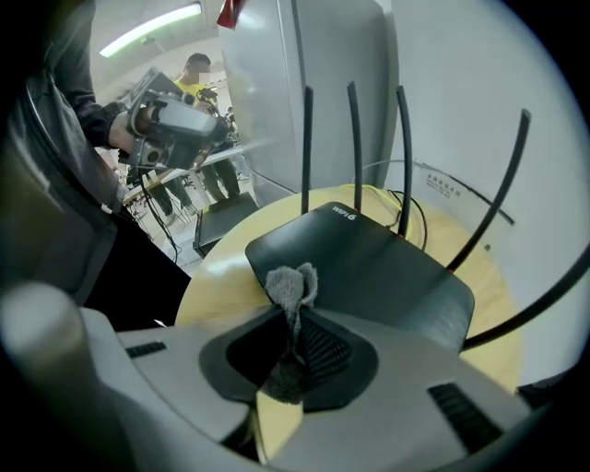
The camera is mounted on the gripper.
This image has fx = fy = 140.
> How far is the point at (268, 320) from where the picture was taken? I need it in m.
That's 0.080 metres.
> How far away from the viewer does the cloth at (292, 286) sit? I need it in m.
Roughly 0.106 metres.
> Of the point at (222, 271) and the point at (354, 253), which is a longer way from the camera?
The farther one is the point at (222, 271).
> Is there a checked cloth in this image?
no
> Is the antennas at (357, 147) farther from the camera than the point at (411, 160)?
yes
